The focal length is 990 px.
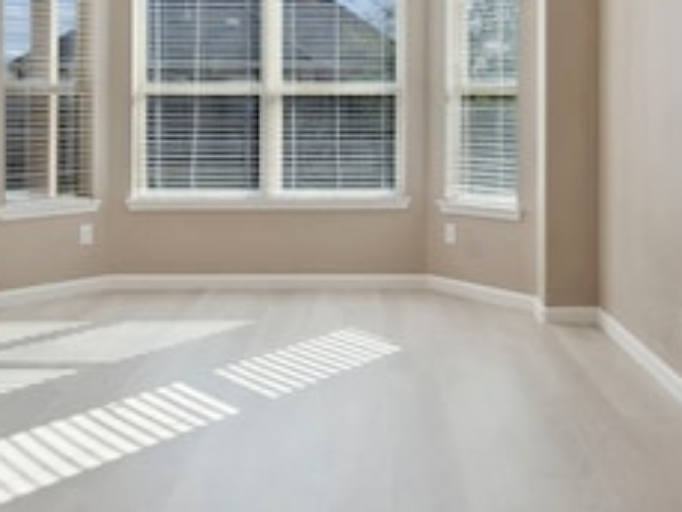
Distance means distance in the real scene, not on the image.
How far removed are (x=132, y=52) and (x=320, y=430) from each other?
11.6 feet

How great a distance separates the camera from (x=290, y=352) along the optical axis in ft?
15.8

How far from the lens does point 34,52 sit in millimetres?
6028

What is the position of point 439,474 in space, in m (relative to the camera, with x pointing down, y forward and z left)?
(0.68, 3.24, -0.32)

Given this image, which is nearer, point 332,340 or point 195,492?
point 195,492

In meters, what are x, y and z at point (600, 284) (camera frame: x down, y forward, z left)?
(0.14, 5.33, -1.40)

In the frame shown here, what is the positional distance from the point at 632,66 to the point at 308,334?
212 cm

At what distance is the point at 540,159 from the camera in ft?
17.8

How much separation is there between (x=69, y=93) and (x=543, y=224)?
10.0 ft

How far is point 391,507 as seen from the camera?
2986mm

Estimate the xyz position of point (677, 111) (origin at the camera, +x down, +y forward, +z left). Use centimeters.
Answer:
(-59, 390, -137)

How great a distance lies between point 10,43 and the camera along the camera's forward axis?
590cm

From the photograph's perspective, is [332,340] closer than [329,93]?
Yes

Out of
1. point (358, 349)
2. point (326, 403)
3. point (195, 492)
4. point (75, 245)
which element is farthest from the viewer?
point (75, 245)

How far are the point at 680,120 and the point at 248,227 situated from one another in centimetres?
328

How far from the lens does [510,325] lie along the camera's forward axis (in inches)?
211

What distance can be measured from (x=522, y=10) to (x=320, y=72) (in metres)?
1.46

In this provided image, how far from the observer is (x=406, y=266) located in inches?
255

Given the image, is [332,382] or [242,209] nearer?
[332,382]

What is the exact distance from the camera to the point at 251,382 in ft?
14.2

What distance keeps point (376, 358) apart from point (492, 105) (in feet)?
6.54

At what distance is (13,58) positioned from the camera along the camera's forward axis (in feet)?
19.4

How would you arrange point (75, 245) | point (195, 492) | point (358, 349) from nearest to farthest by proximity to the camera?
point (195, 492) < point (358, 349) < point (75, 245)
